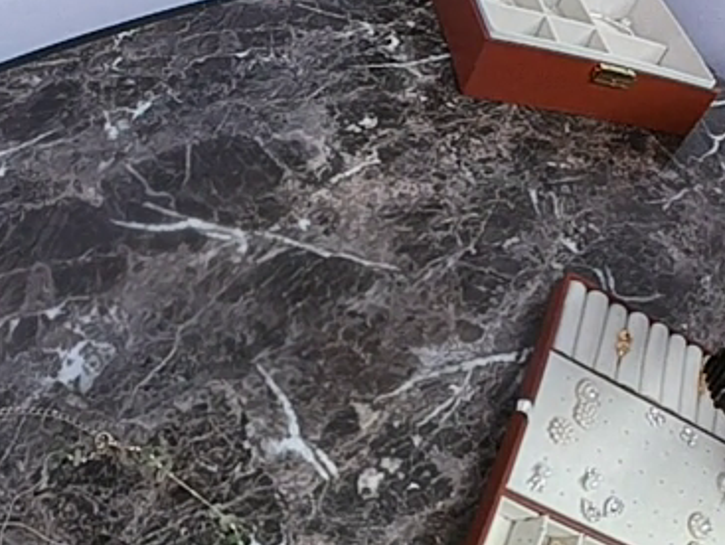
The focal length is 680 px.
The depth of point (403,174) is 45.2 cm.
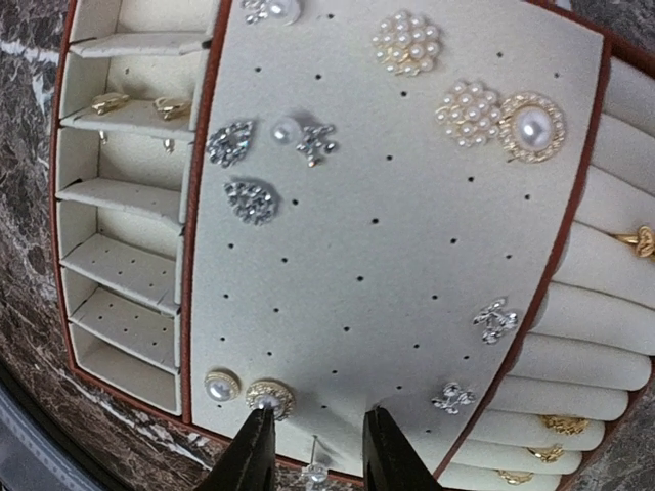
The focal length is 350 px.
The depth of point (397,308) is 8.3 cm.
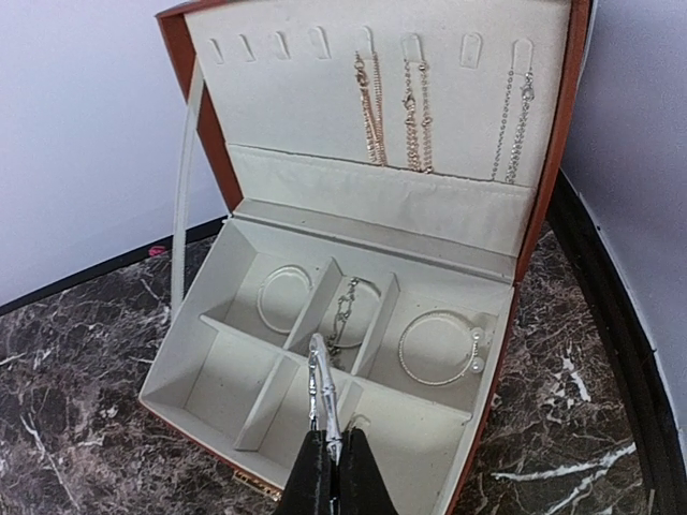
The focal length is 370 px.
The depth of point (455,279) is 23.4 cm.
